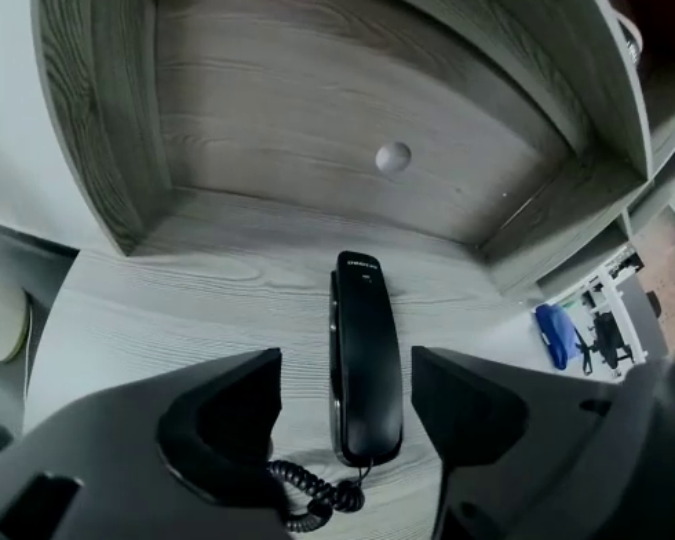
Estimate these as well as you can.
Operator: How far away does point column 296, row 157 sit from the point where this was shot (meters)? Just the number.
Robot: 0.237
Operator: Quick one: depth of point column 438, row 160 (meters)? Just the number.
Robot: 0.245
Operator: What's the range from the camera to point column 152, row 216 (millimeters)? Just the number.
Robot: 207
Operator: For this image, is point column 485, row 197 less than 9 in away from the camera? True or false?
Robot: false
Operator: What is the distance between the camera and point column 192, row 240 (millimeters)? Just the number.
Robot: 216
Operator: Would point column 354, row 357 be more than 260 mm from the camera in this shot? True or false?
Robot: false
